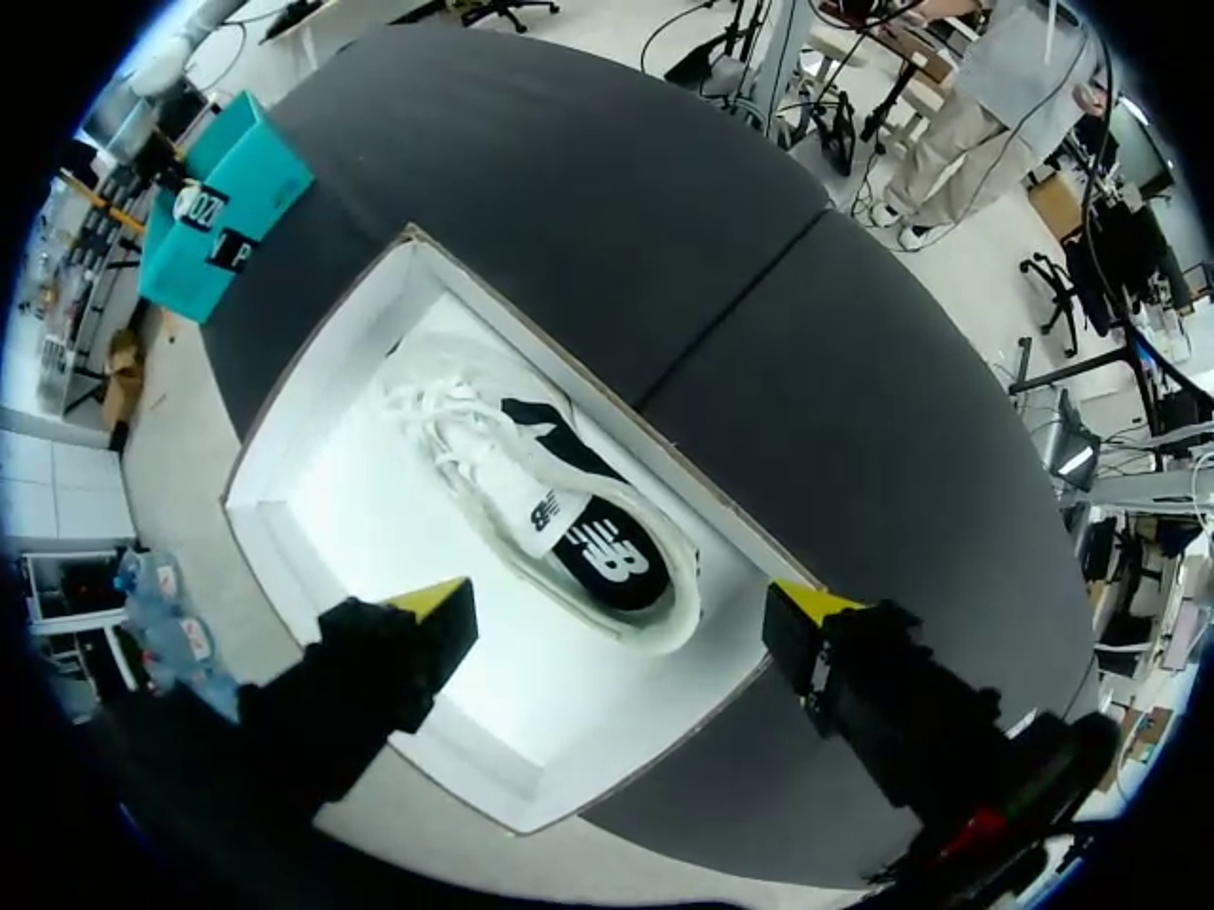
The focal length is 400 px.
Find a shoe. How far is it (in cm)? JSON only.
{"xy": [566, 522], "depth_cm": 22.5}
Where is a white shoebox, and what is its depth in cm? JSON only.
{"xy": [551, 715], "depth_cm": 28.9}
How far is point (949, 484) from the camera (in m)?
0.310
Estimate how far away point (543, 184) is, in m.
0.343
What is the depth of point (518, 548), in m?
0.229
